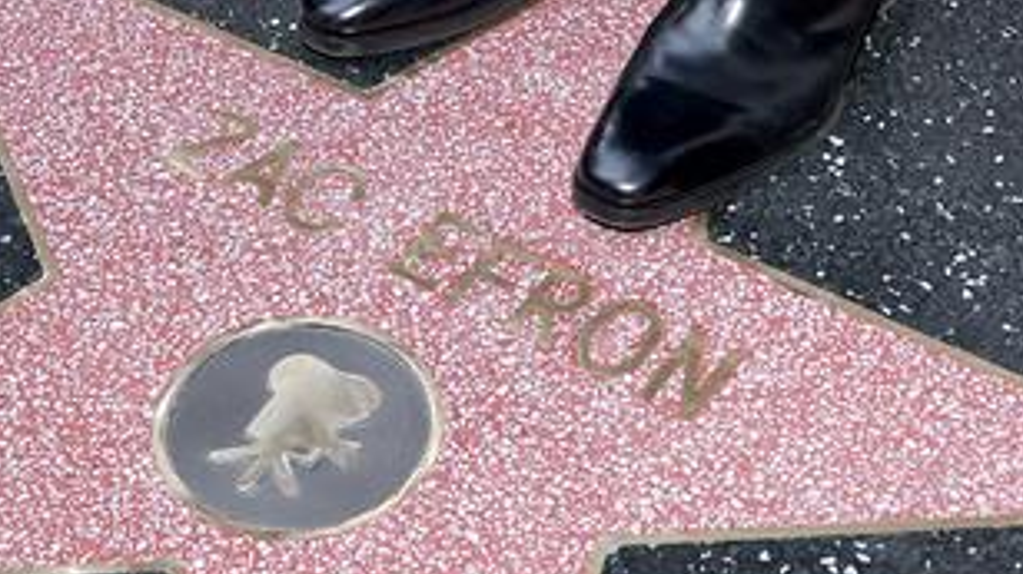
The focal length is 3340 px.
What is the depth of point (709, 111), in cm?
156.6
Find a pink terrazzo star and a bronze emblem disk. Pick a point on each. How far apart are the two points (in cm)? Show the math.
Pink terrazzo star: at (499, 512), depth ≈ 149.2 cm
Bronze emblem disk: at (297, 426), depth ≈ 153.0 cm
Difference across the image ≈ 9.8 cm
Depth difference = 153.0 - 149.2 = 3.8 cm
Total distance = √(difference across the image² + depth difference²) = √(9.8² + 3.8²) = 10.5 cm
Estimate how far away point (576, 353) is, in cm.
154.5
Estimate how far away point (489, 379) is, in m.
1.539
